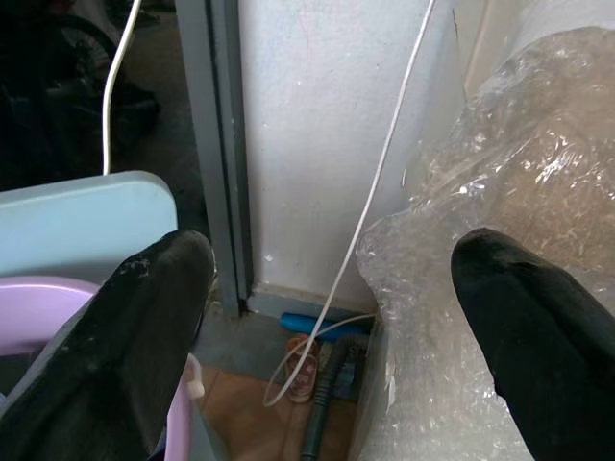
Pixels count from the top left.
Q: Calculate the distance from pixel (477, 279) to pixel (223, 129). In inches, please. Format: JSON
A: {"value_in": 26.6}
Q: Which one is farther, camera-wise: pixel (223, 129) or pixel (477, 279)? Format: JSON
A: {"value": "pixel (223, 129)"}
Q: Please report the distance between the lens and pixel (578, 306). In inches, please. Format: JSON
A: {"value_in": 2.5}
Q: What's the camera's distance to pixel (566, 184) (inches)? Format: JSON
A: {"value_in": 4.7}
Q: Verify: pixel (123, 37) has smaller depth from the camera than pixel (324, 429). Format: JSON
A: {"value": true}
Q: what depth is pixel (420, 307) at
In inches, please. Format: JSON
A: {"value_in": 7.2}
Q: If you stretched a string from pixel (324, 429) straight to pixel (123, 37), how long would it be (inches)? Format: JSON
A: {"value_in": 32.0}
